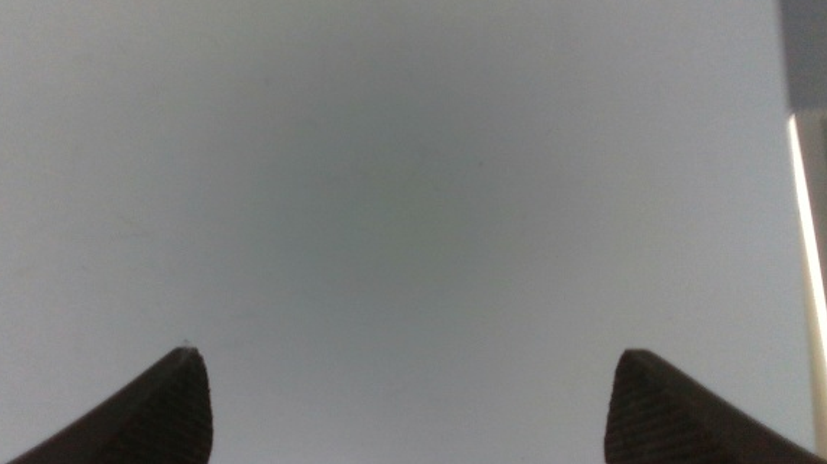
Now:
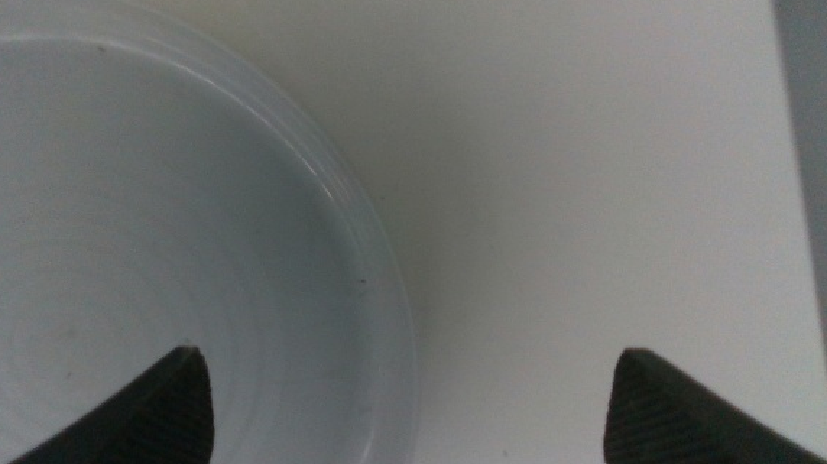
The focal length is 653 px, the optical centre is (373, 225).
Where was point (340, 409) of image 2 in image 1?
out of view
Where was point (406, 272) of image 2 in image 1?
out of view
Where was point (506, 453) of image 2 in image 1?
out of view
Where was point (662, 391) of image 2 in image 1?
on the gripper
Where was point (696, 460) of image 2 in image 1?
on the gripper
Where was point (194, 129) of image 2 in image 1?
out of view
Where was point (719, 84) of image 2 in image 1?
out of view
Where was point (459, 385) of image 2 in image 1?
out of view
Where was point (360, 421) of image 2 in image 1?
out of view
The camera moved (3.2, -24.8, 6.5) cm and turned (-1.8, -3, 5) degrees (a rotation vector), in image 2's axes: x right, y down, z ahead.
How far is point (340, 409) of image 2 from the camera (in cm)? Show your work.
Same point in image 1: out of view, so can't triangulate
Depth ~ 18.2 cm
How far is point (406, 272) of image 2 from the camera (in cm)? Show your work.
Same point in image 1: out of view, so can't triangulate
Depth ~ 17.7 cm
